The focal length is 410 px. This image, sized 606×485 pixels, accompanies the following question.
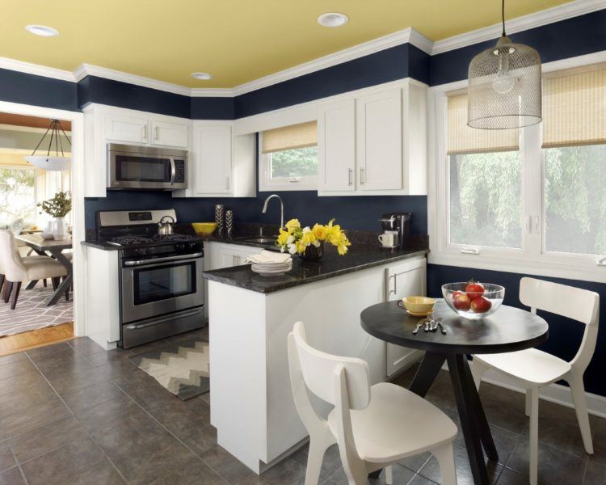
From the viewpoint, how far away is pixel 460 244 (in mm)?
3152

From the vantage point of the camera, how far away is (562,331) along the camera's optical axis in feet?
8.86

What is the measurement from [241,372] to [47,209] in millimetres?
4924

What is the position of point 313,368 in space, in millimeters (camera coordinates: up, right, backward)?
(-397, 32, -1300)

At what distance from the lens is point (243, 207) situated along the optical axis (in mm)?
4828

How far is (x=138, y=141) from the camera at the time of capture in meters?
4.00

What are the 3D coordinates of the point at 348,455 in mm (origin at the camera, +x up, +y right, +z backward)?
(-649, 139, -1254)

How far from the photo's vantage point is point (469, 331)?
1.71 metres

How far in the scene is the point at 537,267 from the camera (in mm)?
2781

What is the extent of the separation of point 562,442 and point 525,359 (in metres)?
0.52

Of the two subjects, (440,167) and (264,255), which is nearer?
(264,255)

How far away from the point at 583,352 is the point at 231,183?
3.48 metres

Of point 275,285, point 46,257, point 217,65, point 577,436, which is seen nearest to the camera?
point 275,285

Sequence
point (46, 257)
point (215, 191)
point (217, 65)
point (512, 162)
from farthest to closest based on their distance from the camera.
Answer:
point (46, 257) → point (215, 191) → point (217, 65) → point (512, 162)

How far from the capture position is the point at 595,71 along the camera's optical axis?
2512 millimetres

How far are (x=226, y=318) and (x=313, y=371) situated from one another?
90 cm

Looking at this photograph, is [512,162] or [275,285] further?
[512,162]

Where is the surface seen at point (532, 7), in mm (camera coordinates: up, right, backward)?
(1471, 1441, -2578)

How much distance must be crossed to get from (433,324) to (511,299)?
146cm

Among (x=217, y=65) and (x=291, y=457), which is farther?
(x=217, y=65)

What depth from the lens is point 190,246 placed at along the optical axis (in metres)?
4.03

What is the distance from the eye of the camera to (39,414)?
253 cm

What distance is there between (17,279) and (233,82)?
3.58 m
